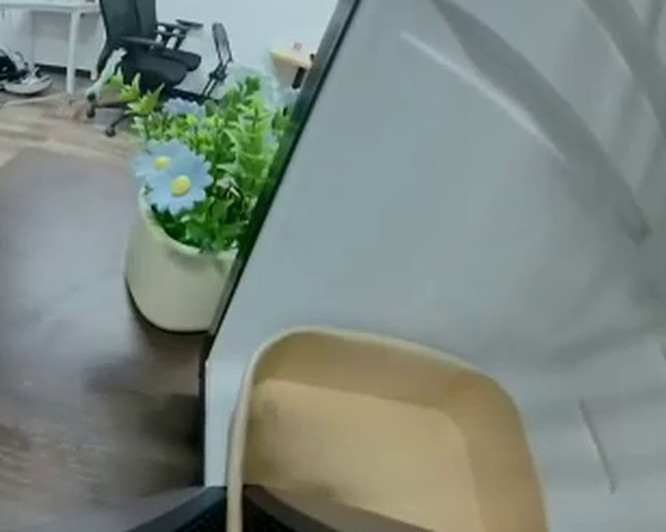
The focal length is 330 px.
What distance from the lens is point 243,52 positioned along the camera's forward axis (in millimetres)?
2637

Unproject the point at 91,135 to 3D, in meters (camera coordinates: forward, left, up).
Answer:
(1.742, 1.495, 0.942)

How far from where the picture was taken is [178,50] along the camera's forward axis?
7.451 ft

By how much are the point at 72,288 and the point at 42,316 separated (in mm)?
50

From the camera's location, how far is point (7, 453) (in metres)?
0.15

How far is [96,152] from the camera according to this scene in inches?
64.60

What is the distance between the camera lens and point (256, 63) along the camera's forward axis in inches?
107.19

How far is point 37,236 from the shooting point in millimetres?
313

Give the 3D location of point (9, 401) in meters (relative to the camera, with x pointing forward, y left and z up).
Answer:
(0.184, 0.289, -0.113)

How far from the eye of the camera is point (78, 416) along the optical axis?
0.700 feet

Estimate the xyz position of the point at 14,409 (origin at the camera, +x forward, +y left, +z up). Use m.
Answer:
(0.182, 0.281, -0.120)

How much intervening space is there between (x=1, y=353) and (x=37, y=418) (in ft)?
0.28

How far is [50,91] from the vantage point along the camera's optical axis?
6.408ft

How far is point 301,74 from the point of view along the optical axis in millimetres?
2720
